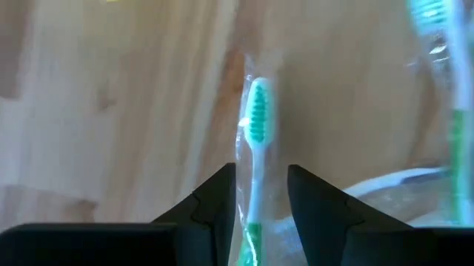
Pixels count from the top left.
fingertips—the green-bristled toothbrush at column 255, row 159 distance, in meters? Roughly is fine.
roughly 0.01m
